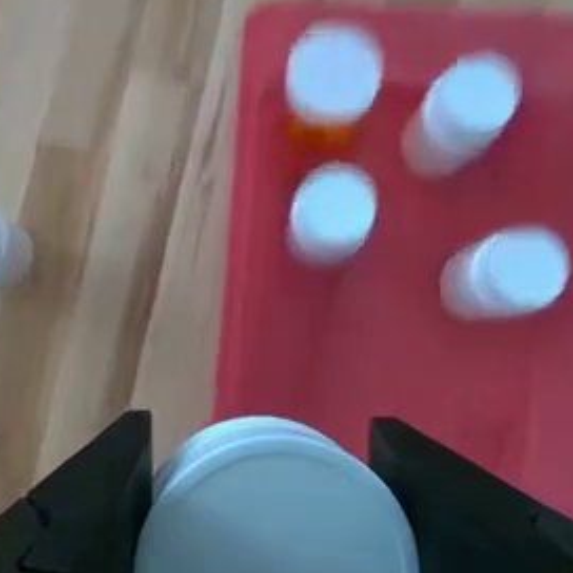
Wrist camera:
[request] how wide the round white cap seen at (333, 74) is (inches)?
[reply] The width of the round white cap seen at (333, 74) is 1.8 in.
[request] From this vantage point, how far off is the round white cap seen at (333, 74) (inches)?
[reply] Relative to the camera, the round white cap seen at (333, 74) sits at a depth of 12.9 in.
